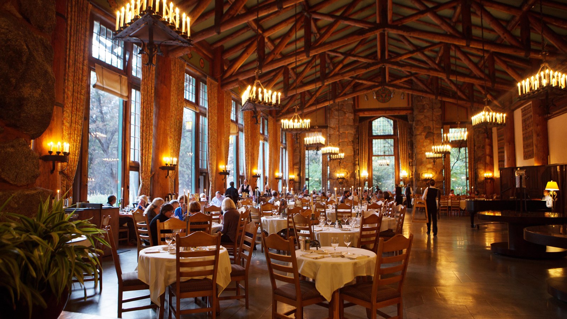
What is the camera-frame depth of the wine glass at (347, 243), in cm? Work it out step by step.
Edges: (348, 233), (346, 253)
Physical size across the line of sight ≈ 22.7 cm
Apparent size = sqrt((348 - 346)^2 + (253 - 233)^2) = 20 px
Focal length ≈ 370 px
Distance = focal length * physical size / apparent size = 370 * 22.7 / 20 = 419.9 cm
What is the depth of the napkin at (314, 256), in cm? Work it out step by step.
Edges: (301, 255), (327, 256)
Physical size across the line of sight ≈ 26.6 cm
Apparent size = sqrt((327 - 301)^2 + (256 - 255)^2) = 26 px
Distance = focal length * physical size / apparent size = 370 * 26.6 / 26 = 378.5 cm
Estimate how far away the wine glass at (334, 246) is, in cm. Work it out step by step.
Edges: (334, 236), (335, 256)
Physical size across the line of sight ≈ 22.4 cm
Apparent size = sqrt((335 - 334)^2 + (256 - 236)^2) = 20 px
Distance = focal length * physical size / apparent size = 370 * 22.4 / 20 = 414.4 cm
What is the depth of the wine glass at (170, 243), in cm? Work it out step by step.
Edges: (170, 233), (170, 252)
Physical size across the line of sight ≈ 21.7 cm
Apparent size = 252 - 233 = 19 px
Distance = focal length * physical size / apparent size = 370 * 21.7 / 19 = 422.6 cm
